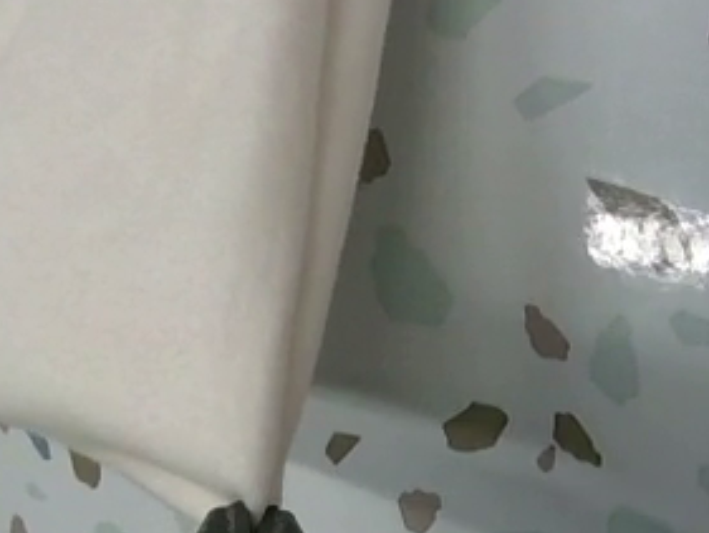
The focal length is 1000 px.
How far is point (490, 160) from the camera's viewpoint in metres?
0.165

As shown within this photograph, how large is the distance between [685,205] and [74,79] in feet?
0.377

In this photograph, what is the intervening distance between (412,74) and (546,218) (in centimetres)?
3.3

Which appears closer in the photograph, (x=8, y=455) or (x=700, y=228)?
(x=700, y=228)

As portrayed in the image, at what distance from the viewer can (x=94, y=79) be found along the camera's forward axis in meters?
0.191

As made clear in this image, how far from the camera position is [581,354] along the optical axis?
0.530 ft

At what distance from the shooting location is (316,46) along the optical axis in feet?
0.472

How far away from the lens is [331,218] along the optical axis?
0.138m

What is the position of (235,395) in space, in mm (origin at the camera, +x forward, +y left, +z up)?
(149, 18, -19)

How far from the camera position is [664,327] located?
0.152 m

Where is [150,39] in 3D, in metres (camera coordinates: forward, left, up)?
(0.178, 0.036, 0.039)

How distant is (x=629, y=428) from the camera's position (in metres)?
0.158

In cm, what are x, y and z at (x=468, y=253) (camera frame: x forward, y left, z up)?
(17.1, -1.9, 0.2)

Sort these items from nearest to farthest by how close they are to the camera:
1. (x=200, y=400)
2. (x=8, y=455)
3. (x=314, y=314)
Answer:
(x=314, y=314), (x=200, y=400), (x=8, y=455)

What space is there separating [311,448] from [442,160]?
6.8 cm

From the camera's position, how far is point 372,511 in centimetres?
19.6

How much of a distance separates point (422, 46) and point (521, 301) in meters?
0.044

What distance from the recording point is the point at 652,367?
154 mm

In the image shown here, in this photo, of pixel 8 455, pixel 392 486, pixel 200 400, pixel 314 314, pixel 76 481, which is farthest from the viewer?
pixel 8 455

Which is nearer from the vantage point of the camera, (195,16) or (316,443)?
(195,16)

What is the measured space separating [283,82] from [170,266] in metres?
0.040

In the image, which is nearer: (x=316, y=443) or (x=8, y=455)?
(x=316, y=443)

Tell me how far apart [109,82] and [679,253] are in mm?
105
